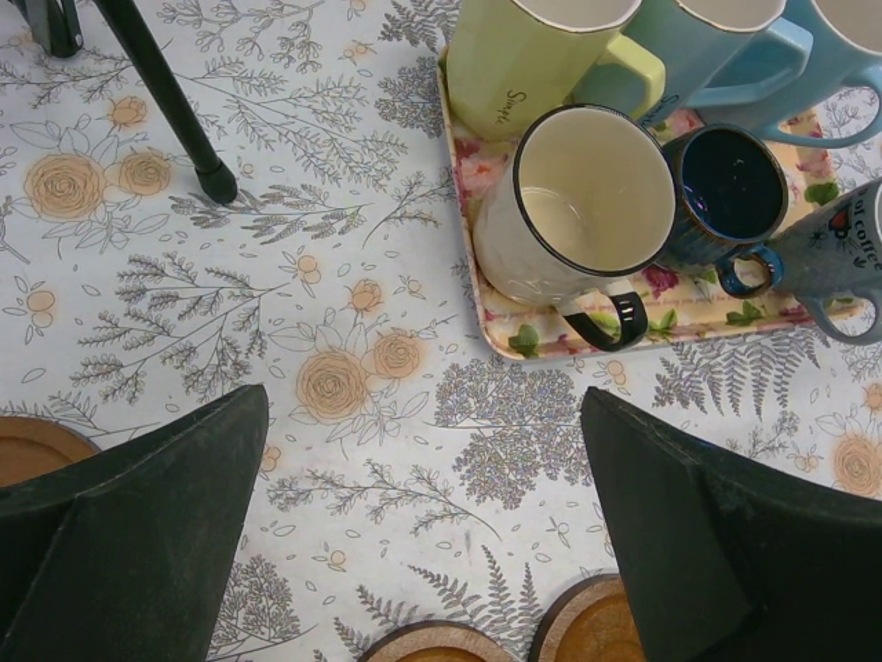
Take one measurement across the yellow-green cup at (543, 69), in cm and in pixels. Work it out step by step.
Real size ≈ 11.9 cm
Edge pixels: (447, 69), (663, 69)
Size in pixels = 663 - 447 = 216 px
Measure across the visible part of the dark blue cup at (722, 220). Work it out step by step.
Real size ≈ 9.4 cm
Edge pixels: (720, 282), (727, 125)
Size in pixels = √((727 - 720)² + (282 - 125)²) = 157 px
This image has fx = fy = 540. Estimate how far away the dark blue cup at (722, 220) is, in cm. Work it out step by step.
Depth = focal length · real size / size in pixels = 540 · 9.4 / 157 = 32.3 cm
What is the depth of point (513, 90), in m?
0.284
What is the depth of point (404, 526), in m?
0.299
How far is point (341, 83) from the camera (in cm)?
34.3
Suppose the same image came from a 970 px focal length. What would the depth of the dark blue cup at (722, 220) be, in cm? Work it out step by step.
Depth = focal length · real size / size in pixels = 970 · 9.4 / 157 = 58.1 cm
